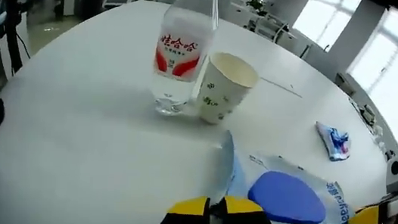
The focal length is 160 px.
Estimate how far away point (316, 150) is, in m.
0.289
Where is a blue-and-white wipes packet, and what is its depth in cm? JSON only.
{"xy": [286, 197], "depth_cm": 15.0}
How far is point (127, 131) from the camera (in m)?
0.165
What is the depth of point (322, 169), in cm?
25.8
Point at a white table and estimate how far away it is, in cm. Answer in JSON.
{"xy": [83, 135], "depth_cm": 13.5}
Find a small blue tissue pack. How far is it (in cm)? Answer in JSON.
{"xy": [334, 139], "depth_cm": 30.7}
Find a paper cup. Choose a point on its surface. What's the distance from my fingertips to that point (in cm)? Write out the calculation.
Where the fingertips would meet: pixel (213, 187), depth ≈ 12.4 cm
Paper cup: pixel (225, 85), depth ≈ 16.6 cm
Forward = object depth − fingertip depth = 16.6 − 12.4 = 4.2 cm
Right of the fingertips ≈ 1.2 cm
Down from the fingertips ≈ -9.3 cm
Straight-line distance = √(forward² + right² + down²) = √(4.2² + 1.2² + (-9.3)²) = 10.3 cm
